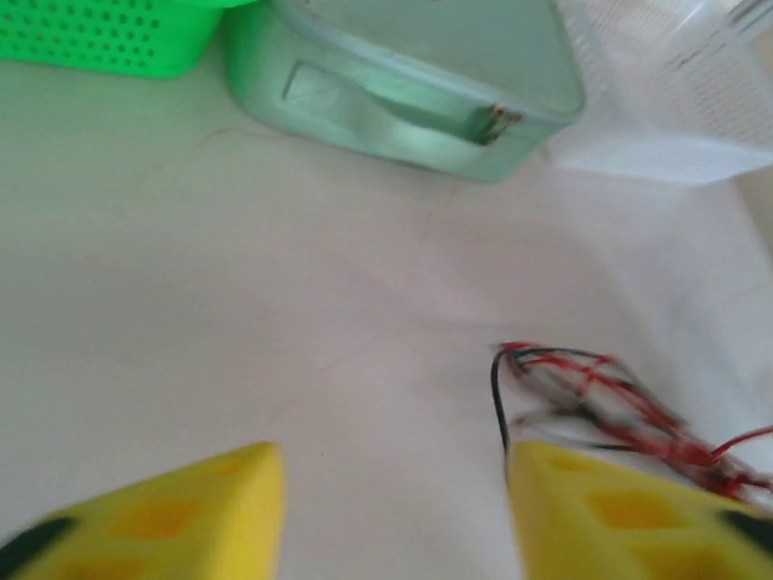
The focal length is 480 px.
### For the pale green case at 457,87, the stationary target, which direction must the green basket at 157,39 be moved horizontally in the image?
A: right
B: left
A

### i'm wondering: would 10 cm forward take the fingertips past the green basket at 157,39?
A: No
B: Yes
A

